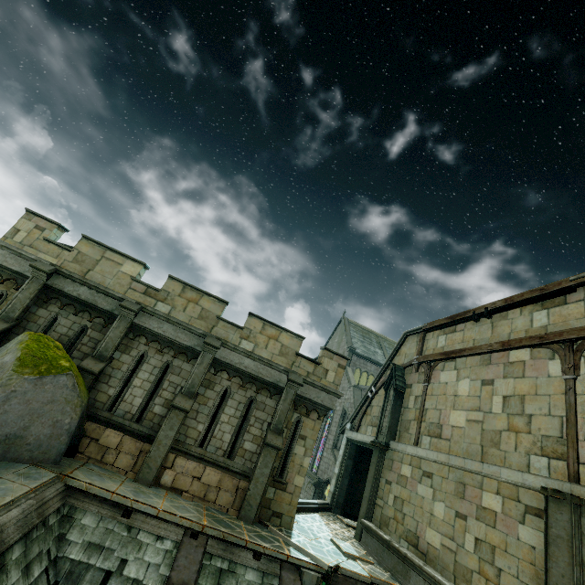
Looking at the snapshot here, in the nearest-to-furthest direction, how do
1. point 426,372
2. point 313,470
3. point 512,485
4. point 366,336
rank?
point 512,485 → point 426,372 → point 313,470 → point 366,336

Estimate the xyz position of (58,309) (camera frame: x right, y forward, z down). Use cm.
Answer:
(-833, 1039, 60)

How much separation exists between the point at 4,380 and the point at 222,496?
23.5ft

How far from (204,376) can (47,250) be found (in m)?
7.35

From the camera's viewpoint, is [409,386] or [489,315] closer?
[489,315]

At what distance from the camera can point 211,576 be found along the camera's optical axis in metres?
7.57

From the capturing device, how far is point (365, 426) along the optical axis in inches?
655

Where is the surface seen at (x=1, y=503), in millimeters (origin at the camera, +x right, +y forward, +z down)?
(-5486, 5512, 3970)

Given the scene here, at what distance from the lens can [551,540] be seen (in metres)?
6.57

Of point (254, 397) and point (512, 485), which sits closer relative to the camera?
point (512, 485)

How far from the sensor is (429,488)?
415 inches

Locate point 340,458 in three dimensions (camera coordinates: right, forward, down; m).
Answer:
(2.81, 17.14, 9.72)

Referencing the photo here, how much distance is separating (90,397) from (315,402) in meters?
8.02

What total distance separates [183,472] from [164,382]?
119 inches

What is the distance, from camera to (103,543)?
7.16 metres

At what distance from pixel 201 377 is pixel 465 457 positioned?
382 inches

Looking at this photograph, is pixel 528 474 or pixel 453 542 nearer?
pixel 528 474

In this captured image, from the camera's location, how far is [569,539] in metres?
6.31

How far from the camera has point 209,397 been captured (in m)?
10.9

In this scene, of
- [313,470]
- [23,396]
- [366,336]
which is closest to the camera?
[23,396]

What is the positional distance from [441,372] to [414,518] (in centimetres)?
567

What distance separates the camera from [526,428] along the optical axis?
871 centimetres

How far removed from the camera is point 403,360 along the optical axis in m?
16.1
